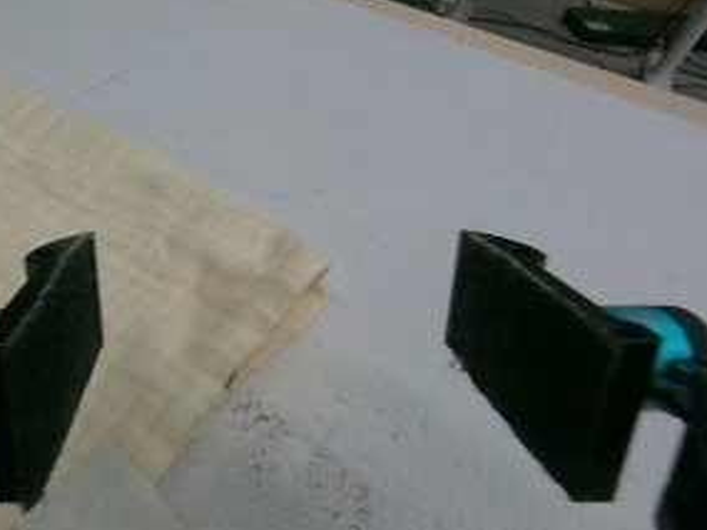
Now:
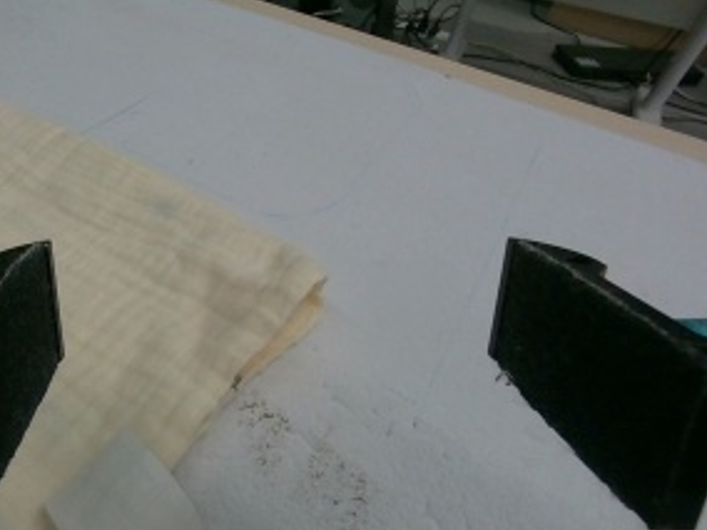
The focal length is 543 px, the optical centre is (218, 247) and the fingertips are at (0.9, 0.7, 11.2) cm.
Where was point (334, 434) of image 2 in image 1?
[336, 438]
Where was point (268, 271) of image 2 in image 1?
[266, 259]
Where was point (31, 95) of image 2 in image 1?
[10, 62]
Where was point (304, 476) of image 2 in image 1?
[303, 486]
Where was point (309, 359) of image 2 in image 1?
[310, 354]
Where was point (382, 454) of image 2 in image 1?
[387, 460]
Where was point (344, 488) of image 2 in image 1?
[346, 500]
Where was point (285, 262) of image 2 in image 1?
[283, 249]
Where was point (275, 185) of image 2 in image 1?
[273, 162]
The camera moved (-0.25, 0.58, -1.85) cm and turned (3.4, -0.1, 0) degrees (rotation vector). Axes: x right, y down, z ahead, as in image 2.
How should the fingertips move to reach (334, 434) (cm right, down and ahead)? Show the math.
Match in image 1: (336, 438)
Lens distortion: small
Without the rotation = (336, 438) rotated by (-3.4, 0.1, 0) degrees = (340, 475)
Parallax in y = 475 - 434 = 41 px
Pixels from centre = 475 - 247 = 228 px
Depth = (focal length * move down - pixels from centre * move ahead) / parallax = (543 * 0.58 - 228 * (-1.85)) / 41 = (314.94 - (-421.8)) / 41 = 736.74 / 41 = 18.0 cm
Right of the camera = (x - centre x) * depth / focal length = (334 - 218) * 18.0 / 543 = 3.8 cm
Down from the camera = (y - centre y) * depth / focal length = (434 - 247) * 18.0 / 543 = 6.2 cm
From the fingertips = (right, down, depth) - fingertips = (3.8, 6.2, 18.0) - (0.9, 0.7, 11.2) = (2.9, 5.5, 6.8) cm
Between the fingers? no
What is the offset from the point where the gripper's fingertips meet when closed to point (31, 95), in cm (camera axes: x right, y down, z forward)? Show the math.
Match in image 1: (10, 62)
Lens distortion: small
Without the rotation = (10, 62) rotated by (-3.4, 0.1, 0) degrees = (15, 97)
Parallax in x = 15 - 31 = -16 px
Pixels from centre = 15 - 218 = -203 px
Depth = (focal length * move right - pixels from centre * move ahead) / parallax = (543 * (-0.25) - (-203) * (-1.85)) / (-16) = (-135.75 - 375.55) / (-16) = -511.3 / (-16) = 32.0 cm
Right of the camera = (x - centre x) * depth / focal length = (31 - 218) * 32.0 / 543 = -11.0 cm
Down from the camera = (y - centre y) * depth / focal length = (95 - 247) * 32.0 / 543 = -9.0 cm
From the fingertips = (right, down, depth) - fingertips = (-11.0, -9.0, 32.0) - (0.9, 0.7, 11.2) = (-11.9, -9.7, 20.8) cm
Between the fingers? no
